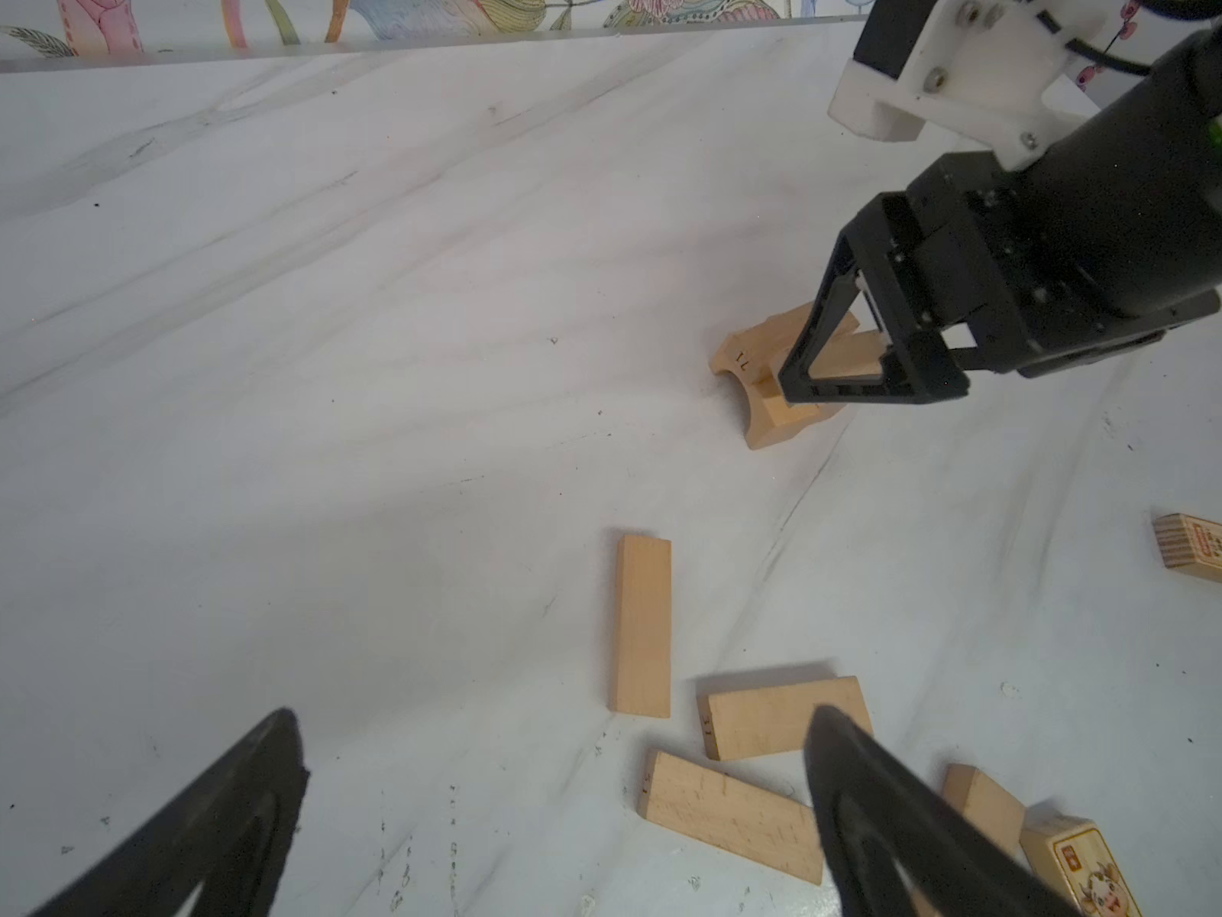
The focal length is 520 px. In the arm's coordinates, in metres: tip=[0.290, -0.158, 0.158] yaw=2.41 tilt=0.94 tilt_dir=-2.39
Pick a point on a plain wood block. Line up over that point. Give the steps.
Plain wood block: at (642, 619)
Going straight down, the gripper lands at: (511, 731)
Offset right in the image: about 0.060 m
Offset up in the image: about 0.043 m
Image right, in the arm's axes = (cos(yaw), sin(yaw)) = (cos(2.41), sin(2.41)) = (-0.744, 0.668)
Image up, in the arm's axes = (-sin(yaw), cos(yaw)) = (-0.668, -0.744)
Move = offset right * image right + offset up * image up = 0.060 * (-0.744, 0.668) + 0.043 * (-0.668, -0.744) = (-0.073, 0.008) m
New position = tip + move = (0.290, -0.158) + (-0.073, 0.008) = (0.217, -0.150) m
Distance to move = sqrt((-0.073)^2 + 0.008^2) = 0.073 m
Lined up to begin with (within 0.02 m)? 0.073 >= 0.02, so no
